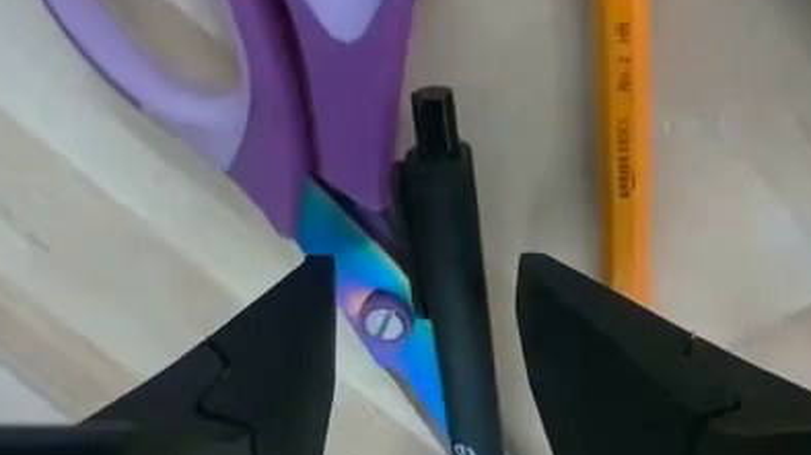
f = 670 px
| vertical error from the tool axis to the orange pencil at pixel <618, 54>, wrist view | up by 3.9 centimeters |
| fingertip-to-orange pencil at pixel <618, 54> lateral offset | right by 2.3 centimeters |
| the black pen at pixel <445, 322> vertical offset from gripper line, gripper frame | down by 0.7 centimeters |
